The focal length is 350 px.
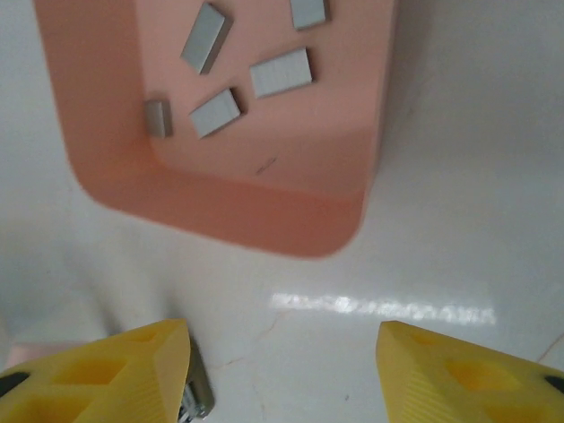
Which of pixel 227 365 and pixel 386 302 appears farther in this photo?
pixel 227 365

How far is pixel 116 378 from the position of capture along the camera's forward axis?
62 millimetres

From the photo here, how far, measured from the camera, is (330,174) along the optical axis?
0.146 meters

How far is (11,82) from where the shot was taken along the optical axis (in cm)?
22.3

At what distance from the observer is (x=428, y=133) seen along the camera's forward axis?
0.408ft

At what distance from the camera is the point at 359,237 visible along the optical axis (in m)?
0.151

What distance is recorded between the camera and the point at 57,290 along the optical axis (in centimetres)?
28.9

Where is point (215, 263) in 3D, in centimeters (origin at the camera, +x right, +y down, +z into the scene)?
(-3.7, 2.9, 19.4)

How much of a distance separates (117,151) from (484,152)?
0.509ft

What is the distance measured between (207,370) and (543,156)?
0.711ft

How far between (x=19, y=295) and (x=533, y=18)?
41.5cm

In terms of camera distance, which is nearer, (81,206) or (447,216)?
(447,216)

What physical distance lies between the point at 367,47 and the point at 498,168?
0.200ft

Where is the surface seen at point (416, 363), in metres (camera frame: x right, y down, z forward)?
(0.026, 0.030, 0.069)

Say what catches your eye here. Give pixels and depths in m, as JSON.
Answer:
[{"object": "salmon-pink tray", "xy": [263, 220], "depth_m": 0.136}]

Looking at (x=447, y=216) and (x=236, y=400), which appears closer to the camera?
(x=447, y=216)

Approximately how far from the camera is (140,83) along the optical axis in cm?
17.1

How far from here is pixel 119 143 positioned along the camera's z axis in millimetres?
167
